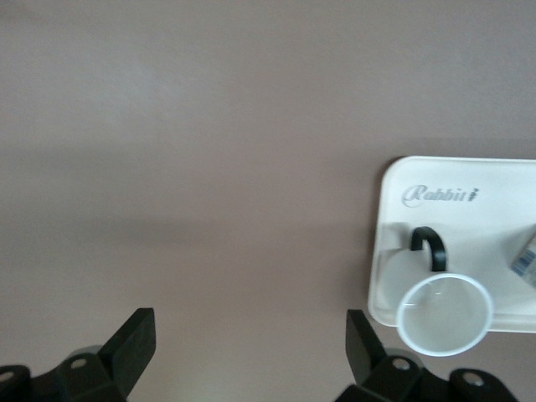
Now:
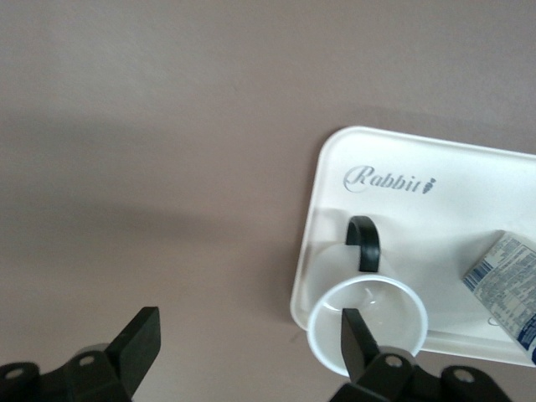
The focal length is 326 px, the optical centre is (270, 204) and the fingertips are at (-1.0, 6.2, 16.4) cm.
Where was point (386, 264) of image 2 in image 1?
[449, 262]
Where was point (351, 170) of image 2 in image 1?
[407, 190]
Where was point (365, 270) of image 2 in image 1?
[436, 270]
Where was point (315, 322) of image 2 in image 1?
[402, 318]
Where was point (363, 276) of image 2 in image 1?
[436, 275]
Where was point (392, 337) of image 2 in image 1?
[462, 322]
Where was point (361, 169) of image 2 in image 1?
[416, 188]
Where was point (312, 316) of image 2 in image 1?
[399, 313]
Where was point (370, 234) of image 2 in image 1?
[435, 241]
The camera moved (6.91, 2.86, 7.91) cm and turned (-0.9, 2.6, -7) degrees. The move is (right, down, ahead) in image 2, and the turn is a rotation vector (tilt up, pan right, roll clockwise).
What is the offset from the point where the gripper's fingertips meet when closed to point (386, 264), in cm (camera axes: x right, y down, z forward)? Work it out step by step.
In image 1: (449, 262)
Lens distortion: small
Corrected for the turn = (449, 262) rotated by (0.9, -2.6, 7) degrees = (422, 275)
Parallax in x = 422 - 386 = 36 px
Pixels from centre = 422 - 270 = 152 px
Depth = (focal length * move right - pixels from centre * move ahead) / parallax = (326 * 6.91 - 152 * 7.91) / 36 = (2252.66 - 1202.32) / 36 = 1050.34 / 36 = 29.2 cm
Right of the camera = (x - centre x) * depth / focal length = (386 - 270) * 29.2 / 326 = 10.4 cm
Down from the camera = (y - centre y) * depth / focal length = (264 - 204) * 29.2 / 326 = 5.4 cm
Offset = (right, down, depth) - fingertips = (10.4, 5.4, 29.2) - (-1.0, 6.2, 16.4) = (11.4, -0.8, 12.8) cm
Between the fingers? no
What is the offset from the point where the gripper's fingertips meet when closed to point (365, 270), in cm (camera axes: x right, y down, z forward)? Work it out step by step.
In image 1: (436, 270)
Lens distortion: small
Corrected for the turn = (436, 270) rotated by (0.9, -2.6, 7) degrees = (409, 282)
Parallax in x = 409 - 365 = 44 px
Pixels from centre = 409 - 270 = 139 px
Depth = (focal length * move right - pixels from centre * move ahead) / parallax = (326 * 6.91 - 139 * 7.91) / 44 = (2252.66 - 1099.49) / 44 = 1153.17 / 44 = 26.2 cm
Right of the camera = (x - centre x) * depth / focal length = (365 - 270) * 26.2 / 326 = 7.6 cm
Down from the camera = (y - centre y) * depth / focal length = (270 - 204) * 26.2 / 326 = 5.3 cm
Offset = (right, down, depth) - fingertips = (7.6, 5.3, 26.2) - (-1.0, 6.2, 16.4) = (8.6, -0.9, 9.8) cm
Between the fingers? no
